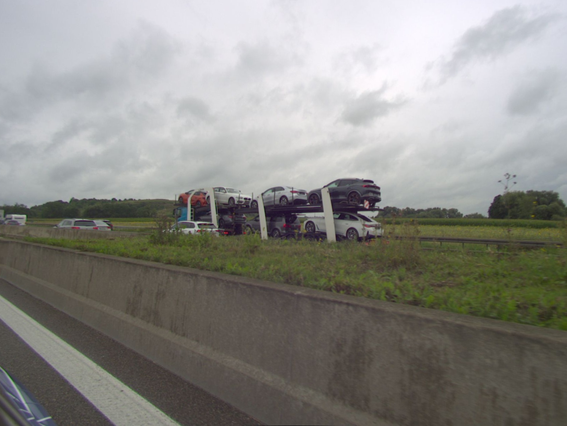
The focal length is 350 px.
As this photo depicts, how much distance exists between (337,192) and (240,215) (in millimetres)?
9194

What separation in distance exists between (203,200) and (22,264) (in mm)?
19890

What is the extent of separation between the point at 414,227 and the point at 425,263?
40 cm

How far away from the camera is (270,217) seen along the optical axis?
21.9m

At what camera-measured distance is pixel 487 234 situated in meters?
48.7

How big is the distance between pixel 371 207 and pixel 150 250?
12.6m

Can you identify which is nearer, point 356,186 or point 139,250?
point 139,250

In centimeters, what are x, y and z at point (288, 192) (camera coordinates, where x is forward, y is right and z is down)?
(2157, 34, -122)

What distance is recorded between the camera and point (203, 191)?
27.1 m

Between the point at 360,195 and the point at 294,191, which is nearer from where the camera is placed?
the point at 360,195

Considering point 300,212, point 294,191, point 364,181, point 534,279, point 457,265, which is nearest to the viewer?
point 534,279

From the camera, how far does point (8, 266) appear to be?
860 centimetres

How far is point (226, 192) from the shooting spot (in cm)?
2572

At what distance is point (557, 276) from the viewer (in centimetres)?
289

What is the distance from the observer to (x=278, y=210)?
21.6 meters

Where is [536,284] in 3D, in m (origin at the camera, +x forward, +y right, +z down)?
(2.86, 2.10, 0.57)

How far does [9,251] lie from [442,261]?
31.5 ft

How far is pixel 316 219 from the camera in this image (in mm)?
20020

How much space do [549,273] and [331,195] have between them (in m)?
15.5

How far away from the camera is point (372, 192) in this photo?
17.7 metres

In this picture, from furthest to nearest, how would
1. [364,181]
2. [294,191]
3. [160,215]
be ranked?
1. [294,191]
2. [364,181]
3. [160,215]

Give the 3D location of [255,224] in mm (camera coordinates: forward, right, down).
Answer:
(23253, -1825, 714)

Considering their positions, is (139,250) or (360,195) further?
(360,195)
